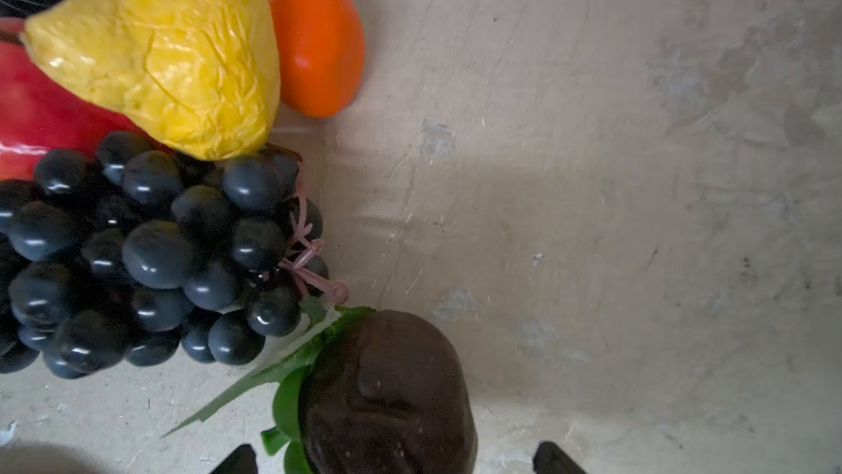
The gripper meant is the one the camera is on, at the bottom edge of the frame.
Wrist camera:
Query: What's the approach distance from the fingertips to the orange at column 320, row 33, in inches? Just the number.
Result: 3.0
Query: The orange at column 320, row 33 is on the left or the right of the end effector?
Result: left
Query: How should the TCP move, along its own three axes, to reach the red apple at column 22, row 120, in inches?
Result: left: 5.0, then up: 3.3, then forward: 2.2
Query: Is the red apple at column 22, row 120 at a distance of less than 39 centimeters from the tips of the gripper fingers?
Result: yep
